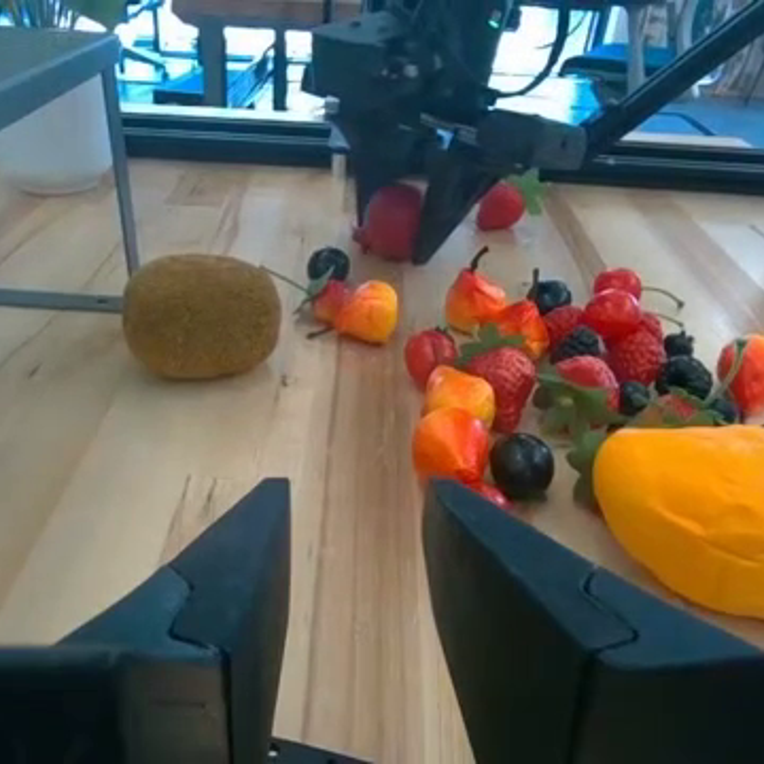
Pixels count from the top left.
Query: If this photo were cut into a left photo and a right photo, which one, right or left, would the red strawberry seen at [501, 211] mostly be missing from?
[1] right
[2] left
Result: 2
Query: If you push the knobbly blackberry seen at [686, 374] toward the centre of the photo, on which side of it are you, left or right?
[1] right
[2] left
Result: 1
Query: Moving straight at a fixed speed, which of the knobbly blackberry or the red strawberry seen at [501, 211] would take the camera fewer seconds to touch?
[1] the knobbly blackberry
[2] the red strawberry
Result: 1
Query: Passing an item from the spot of the knobbly blackberry to the spot of the red strawberry seen at [501, 211], which image direction does it move: right or left?
[1] right
[2] left
Result: 2
Query: If a sonar at the camera pinged, whose echo would come back last, the knobbly blackberry or the red strawberry seen at [501, 211]?
[1] the red strawberry
[2] the knobbly blackberry
Result: 1
Query: Reading the image line by line, starting at the top like a page of text, which of the red strawberry seen at [501, 211] or the knobbly blackberry comes earlier?
[1] the red strawberry
[2] the knobbly blackberry
Result: 1
